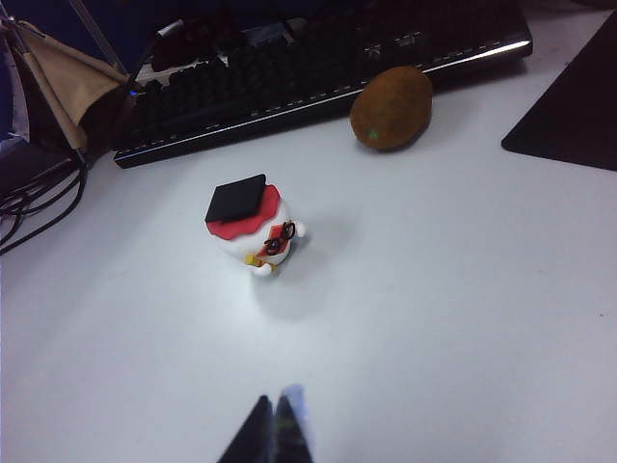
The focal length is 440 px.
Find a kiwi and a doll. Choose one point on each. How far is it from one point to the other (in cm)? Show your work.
Kiwi: at (390, 107), depth ≈ 32.8 cm
Doll: at (253, 222), depth ≈ 26.9 cm
Difference in the image plane ≈ 12.8 cm
Depth difference = 32.8 − 26.9 = 5.9 cm
Total distance = √(difference in the image plane² + depth difference²) = √(12.8² + 5.9²) = 14.1 cm
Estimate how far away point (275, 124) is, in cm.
43.2
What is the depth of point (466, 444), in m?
0.187
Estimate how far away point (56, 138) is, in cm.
53.0
